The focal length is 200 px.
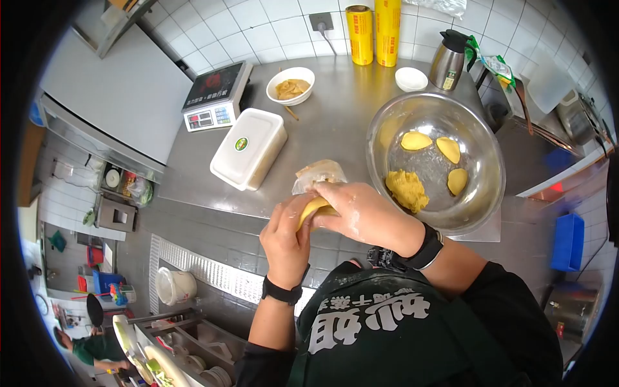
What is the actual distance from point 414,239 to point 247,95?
87.0 centimetres

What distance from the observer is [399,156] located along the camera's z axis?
577mm

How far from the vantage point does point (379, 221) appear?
0.733 feet

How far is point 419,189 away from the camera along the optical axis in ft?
1.639

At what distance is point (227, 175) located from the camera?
1.906 feet

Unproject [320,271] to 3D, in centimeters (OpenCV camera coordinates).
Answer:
(-0.5, 49.8, 127.5)

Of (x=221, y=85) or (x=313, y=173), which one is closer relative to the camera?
(x=313, y=173)

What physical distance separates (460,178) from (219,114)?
0.941 metres

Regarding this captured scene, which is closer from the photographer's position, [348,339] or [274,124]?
[348,339]

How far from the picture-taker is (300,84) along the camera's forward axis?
0.660 metres

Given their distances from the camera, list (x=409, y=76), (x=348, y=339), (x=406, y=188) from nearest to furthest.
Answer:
(x=348, y=339) < (x=406, y=188) < (x=409, y=76)

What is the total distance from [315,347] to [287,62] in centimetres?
107.0

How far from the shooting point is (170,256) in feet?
5.440

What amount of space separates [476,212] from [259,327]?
1.880ft

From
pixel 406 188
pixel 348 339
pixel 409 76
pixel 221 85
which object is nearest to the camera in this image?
pixel 348 339

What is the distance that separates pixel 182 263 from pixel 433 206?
7.065 feet

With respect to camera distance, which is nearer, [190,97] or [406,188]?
[406,188]

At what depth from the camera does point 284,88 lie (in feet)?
2.229

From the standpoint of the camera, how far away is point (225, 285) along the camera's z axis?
1418 millimetres

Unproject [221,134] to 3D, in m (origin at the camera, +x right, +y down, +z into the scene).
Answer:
(-0.434, -0.274, 0.760)

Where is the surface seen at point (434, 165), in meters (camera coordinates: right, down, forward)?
(0.354, -0.101, 0.545)

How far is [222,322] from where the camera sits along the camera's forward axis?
1277 mm

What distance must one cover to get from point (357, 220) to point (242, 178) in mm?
446
